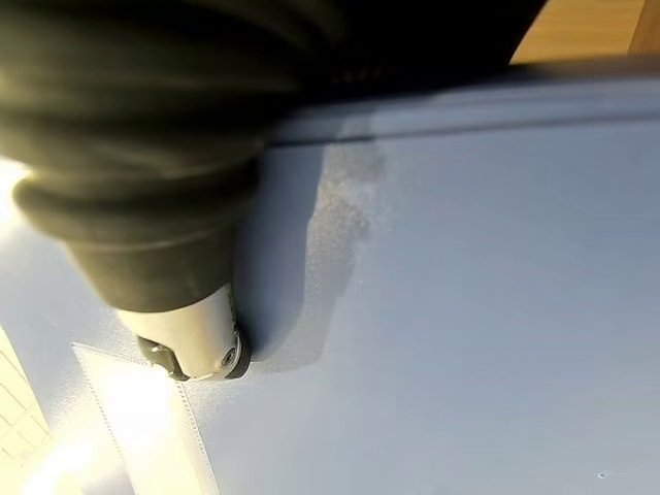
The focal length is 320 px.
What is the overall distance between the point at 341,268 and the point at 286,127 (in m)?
0.04

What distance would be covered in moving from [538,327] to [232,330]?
0.09 metres

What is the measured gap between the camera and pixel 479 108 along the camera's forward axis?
67 mm

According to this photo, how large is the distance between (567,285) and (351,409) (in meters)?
0.07

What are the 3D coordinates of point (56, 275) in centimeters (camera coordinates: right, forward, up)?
(-10.5, 13.1, -0.5)

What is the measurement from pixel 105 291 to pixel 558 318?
0.11 m

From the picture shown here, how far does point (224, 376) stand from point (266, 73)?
0.09 meters

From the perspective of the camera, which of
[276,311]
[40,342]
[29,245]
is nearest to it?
[276,311]

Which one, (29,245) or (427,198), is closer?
(427,198)

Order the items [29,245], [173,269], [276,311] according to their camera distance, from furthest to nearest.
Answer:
[29,245] → [276,311] → [173,269]

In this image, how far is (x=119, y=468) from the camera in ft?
0.62

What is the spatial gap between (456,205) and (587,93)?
31 mm

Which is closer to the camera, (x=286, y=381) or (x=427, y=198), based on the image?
(x=427, y=198)

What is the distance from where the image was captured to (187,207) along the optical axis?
0.223ft

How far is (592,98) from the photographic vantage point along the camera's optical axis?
0.06 metres

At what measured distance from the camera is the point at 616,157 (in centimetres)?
6.3

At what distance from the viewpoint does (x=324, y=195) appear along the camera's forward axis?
3.32 inches

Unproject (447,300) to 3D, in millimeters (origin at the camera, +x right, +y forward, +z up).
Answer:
(35, 86, -10)

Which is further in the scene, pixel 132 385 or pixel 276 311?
pixel 132 385

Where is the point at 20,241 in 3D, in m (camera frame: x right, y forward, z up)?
(-0.118, 0.129, 0.008)

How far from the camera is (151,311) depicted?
8.4cm

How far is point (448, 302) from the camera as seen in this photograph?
86mm

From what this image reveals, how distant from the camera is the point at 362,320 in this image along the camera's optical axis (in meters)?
0.10
